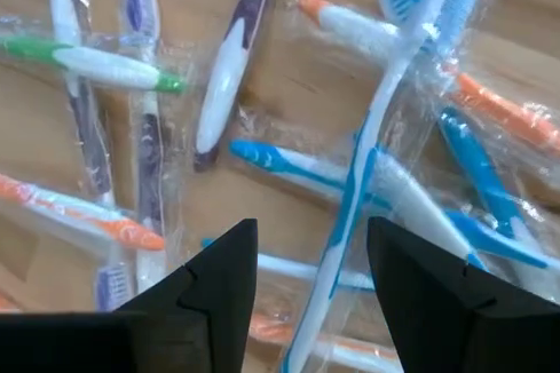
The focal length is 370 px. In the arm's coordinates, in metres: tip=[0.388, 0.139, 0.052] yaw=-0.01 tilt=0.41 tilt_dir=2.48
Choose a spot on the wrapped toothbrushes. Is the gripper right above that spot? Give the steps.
Wrapped toothbrushes: pixel (369, 179)
Where the gripper would land: (340, 206)
Error right in the image ≈ 0.011 m
Error up in the image ≈ 0.011 m
Image right, in the arm's axes = (cos(yaw), sin(yaw)) = (cos(-0.01), sin(-0.01)) = (1.000, -0.010)
Image up, in the arm's axes = (-sin(yaw), cos(yaw)) = (0.010, 1.000)
Move = error right × image right + error up × image up = 0.011 × (1.000, -0.010) + 0.011 × (0.010, 1.000) = (0.011, 0.011) m
Goal = tip + move = (0.388, 0.139) + (0.011, 0.011) = (0.399, 0.150) m
Distance to move = √(0.011² + 0.011²) = 0.016 m
Lined up (within 0.02 m)? 0.016 < 0.02, so yes
